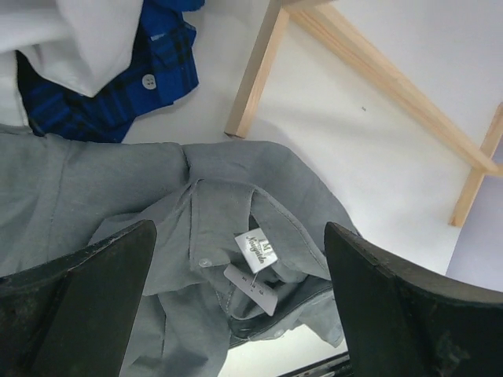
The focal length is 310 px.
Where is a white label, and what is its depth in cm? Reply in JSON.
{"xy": [255, 290], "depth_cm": 24.9}
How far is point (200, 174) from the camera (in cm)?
23.3
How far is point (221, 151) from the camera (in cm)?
25.4
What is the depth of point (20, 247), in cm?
19.3
